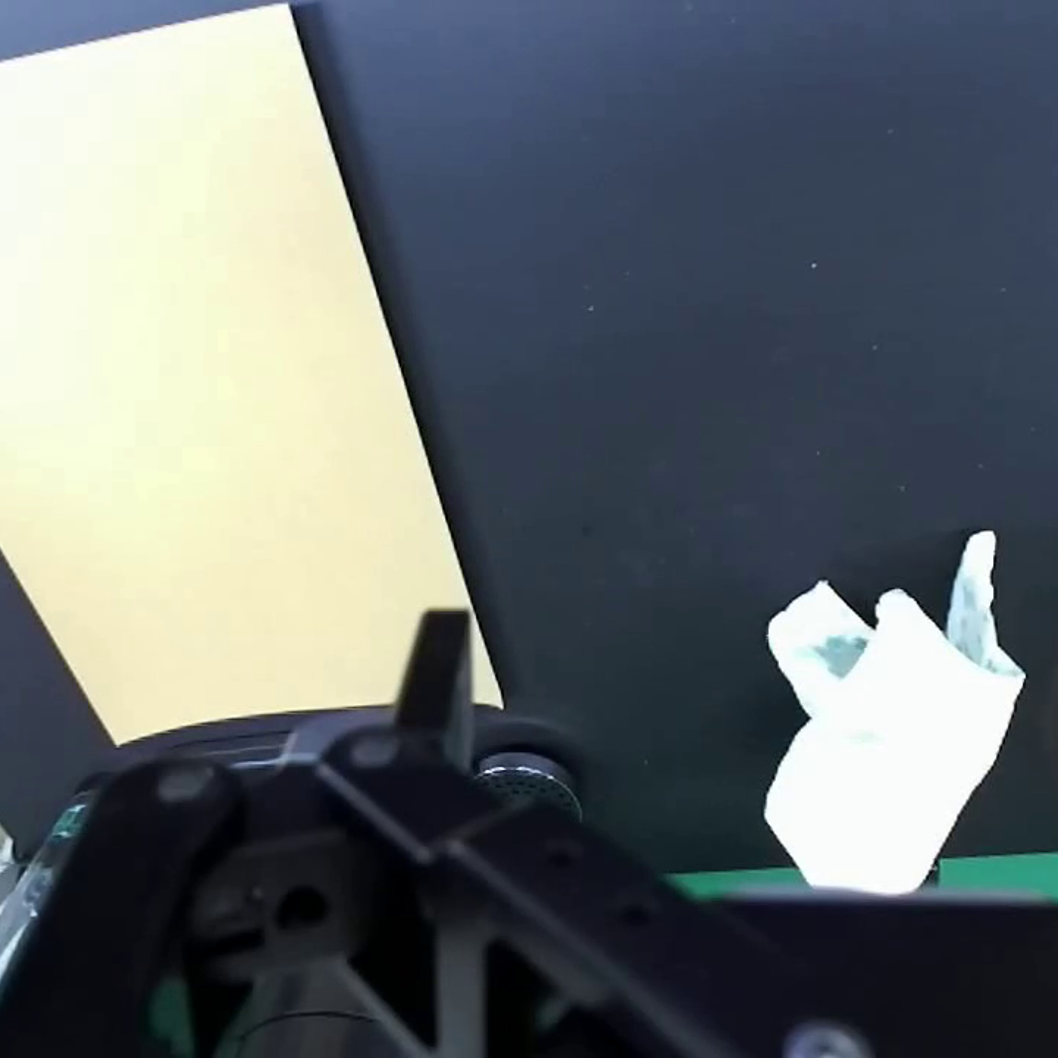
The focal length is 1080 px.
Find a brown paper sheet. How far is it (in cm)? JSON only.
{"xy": [131, 381], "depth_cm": 63.9}
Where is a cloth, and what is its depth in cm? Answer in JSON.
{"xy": [891, 757], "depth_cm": 56.3}
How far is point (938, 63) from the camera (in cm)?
50.8
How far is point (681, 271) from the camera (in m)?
0.575
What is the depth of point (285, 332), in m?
0.613
